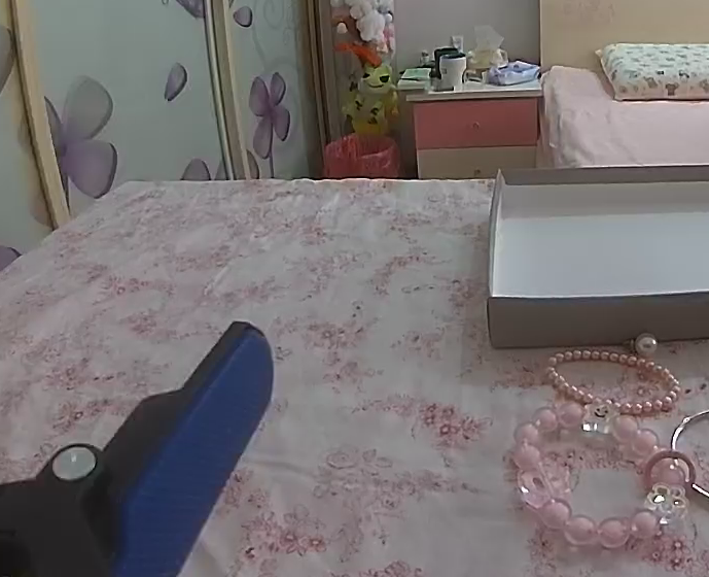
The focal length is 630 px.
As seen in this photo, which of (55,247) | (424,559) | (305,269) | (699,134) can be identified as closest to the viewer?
(424,559)

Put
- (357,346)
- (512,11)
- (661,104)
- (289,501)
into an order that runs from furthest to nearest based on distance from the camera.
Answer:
(512,11) → (661,104) → (357,346) → (289,501)

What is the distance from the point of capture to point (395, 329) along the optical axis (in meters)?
0.397

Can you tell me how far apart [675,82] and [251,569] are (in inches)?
77.06

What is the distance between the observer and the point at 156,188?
2.247ft

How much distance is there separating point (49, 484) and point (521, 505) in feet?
0.742

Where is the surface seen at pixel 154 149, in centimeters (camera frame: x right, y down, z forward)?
(-48.0, -29.6, 141.6)

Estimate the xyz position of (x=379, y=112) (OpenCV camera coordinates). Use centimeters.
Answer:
(8.2, -64.2, 227.7)

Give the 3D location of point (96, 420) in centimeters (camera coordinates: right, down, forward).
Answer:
(-15.4, 8.2, 34.5)

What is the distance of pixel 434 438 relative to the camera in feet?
1.015

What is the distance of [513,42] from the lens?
7.409 feet

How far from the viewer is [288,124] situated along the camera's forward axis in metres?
2.206

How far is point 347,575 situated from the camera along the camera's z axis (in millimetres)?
245

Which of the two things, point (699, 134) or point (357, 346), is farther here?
point (699, 134)

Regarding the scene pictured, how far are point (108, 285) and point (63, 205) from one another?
0.644m

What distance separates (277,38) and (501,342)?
75.22 inches

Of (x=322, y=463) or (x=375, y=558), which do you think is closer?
(x=375, y=558)

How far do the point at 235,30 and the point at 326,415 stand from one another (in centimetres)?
162.9

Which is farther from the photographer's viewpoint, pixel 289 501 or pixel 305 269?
pixel 305 269

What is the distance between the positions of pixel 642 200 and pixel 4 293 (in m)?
0.556

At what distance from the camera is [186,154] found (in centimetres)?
156.1

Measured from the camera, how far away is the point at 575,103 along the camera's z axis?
71.57 inches

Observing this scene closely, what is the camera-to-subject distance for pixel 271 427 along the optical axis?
0.331 metres
